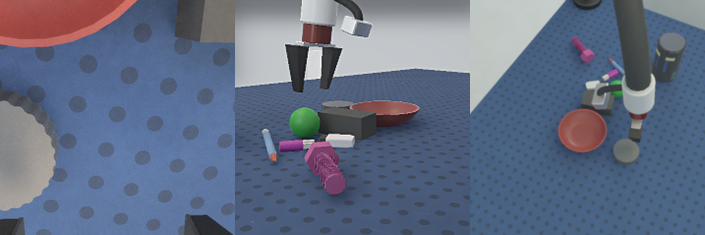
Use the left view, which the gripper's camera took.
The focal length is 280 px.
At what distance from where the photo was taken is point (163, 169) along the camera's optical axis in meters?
0.16

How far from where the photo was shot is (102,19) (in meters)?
0.11

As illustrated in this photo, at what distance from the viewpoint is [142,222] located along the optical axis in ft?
0.58

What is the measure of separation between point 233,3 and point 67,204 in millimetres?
132

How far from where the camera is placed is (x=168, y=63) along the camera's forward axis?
14.4cm

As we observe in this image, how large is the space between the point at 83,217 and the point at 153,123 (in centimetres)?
7.1

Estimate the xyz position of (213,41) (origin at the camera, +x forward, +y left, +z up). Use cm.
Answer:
(11.0, -3.7, 2.9)

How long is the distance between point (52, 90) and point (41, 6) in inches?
1.60

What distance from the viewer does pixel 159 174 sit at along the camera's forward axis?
0.17 metres

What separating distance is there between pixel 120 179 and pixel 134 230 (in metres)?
0.04

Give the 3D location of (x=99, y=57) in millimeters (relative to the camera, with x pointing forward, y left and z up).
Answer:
(139, 9, 29)

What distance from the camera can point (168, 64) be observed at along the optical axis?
0.471 feet

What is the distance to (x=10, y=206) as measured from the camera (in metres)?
0.14

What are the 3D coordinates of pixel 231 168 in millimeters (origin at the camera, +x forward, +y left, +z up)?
(169, -67, -30)

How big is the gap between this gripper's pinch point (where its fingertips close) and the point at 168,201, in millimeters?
68

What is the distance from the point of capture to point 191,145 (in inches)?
6.34

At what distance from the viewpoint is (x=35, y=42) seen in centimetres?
10.8

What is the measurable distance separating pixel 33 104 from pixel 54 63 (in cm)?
2.3

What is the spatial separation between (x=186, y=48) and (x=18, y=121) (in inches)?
3.50
